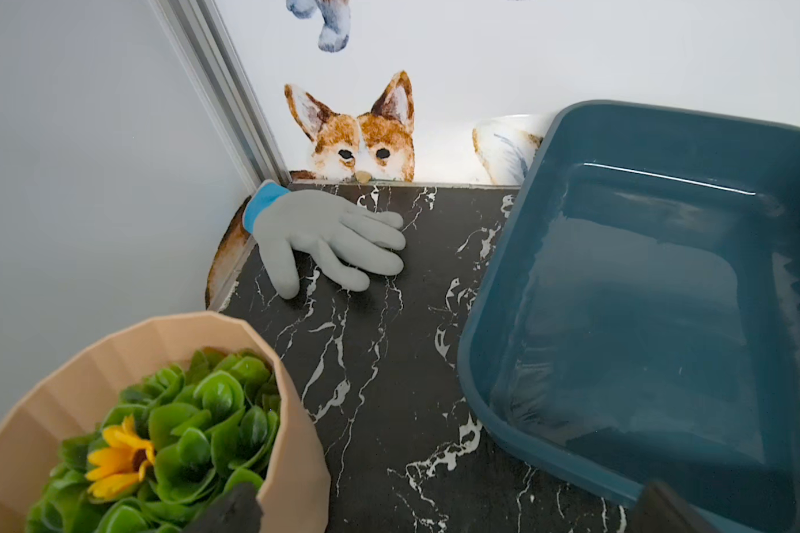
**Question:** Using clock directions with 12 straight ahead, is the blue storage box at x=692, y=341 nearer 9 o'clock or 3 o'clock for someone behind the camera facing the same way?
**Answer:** 3 o'clock

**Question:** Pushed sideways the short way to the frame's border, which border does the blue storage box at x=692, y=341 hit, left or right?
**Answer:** right

